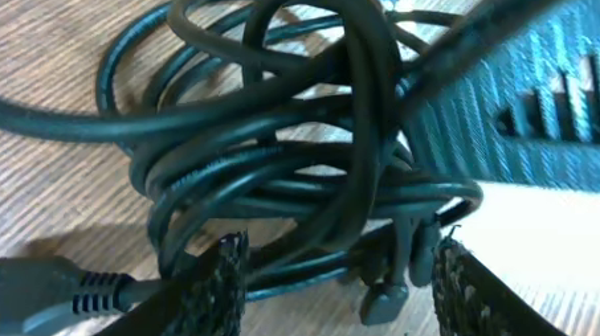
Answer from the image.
Relative to the jaws, the side-to-side position of the black plug at 37,295 is 8.1 cm left.
In the gripper's camera frame, the direction toward the black plug at 37,295 is down.
Looking down the gripper's axis, the fingertips are behind the black plug at 37,295 by 0.8 cm.
